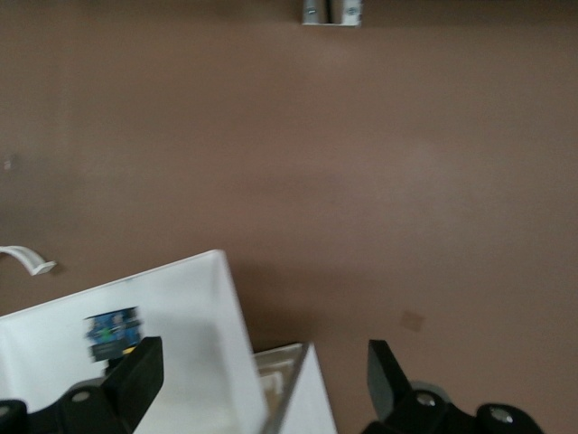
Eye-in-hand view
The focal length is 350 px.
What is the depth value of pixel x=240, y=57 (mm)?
The depth is 536 millimeters.
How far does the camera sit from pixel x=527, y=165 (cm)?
It's about 46.9 centimeters away.
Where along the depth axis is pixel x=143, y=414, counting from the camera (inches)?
5.1 inches or so.
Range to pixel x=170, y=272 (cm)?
It's roughly 31.9 centimeters from the lens.
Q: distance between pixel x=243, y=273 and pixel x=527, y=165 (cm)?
~42.6 centimeters
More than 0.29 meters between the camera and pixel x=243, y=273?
Yes.
